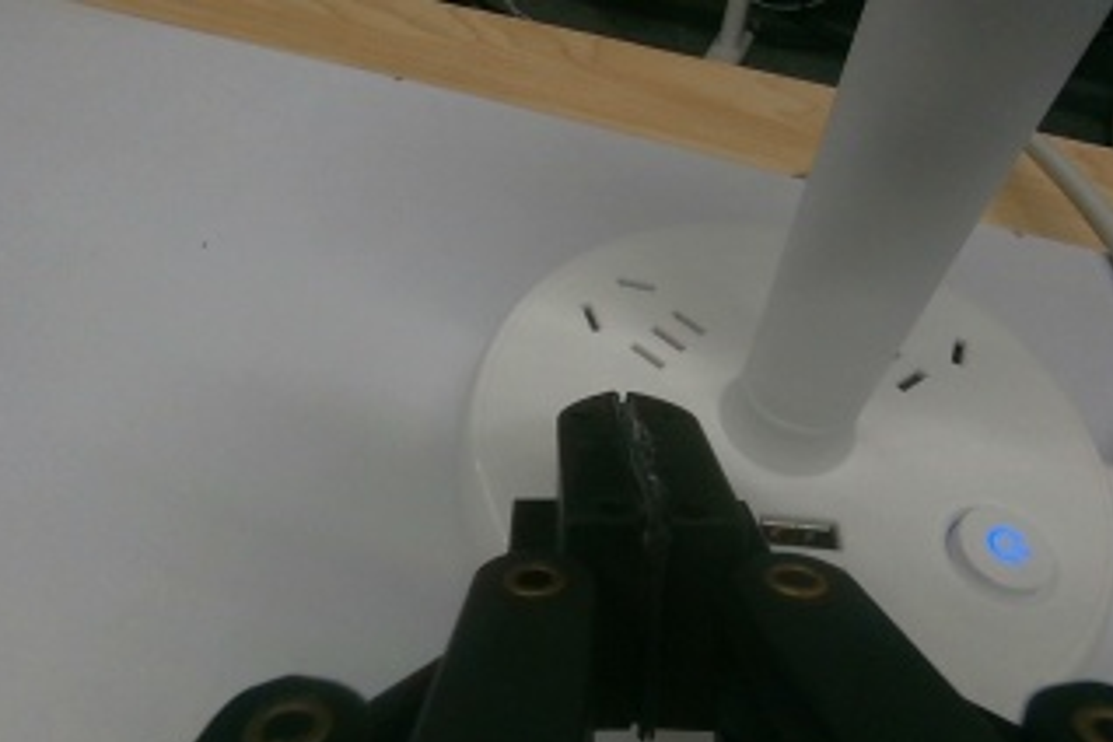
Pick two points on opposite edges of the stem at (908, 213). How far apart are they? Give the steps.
Real size ≈ 2.1 cm
Opposite edges: (815, 158), (959, 244)
Apparent size = sqrt((959 - 815)^2 + (244 - 158)^2) = 168 px
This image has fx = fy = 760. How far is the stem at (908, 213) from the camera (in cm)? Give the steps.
Depth = focal length * real size / apparent size = 760 * 2.1 / 168 = 9.5 cm
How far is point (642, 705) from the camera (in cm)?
7.9
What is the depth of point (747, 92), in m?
0.305
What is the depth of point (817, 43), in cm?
164.3
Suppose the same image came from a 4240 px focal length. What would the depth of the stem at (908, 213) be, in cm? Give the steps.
Depth = focal length * real size / apparent size = 4240 * 2.1 / 168 = 53.0 cm
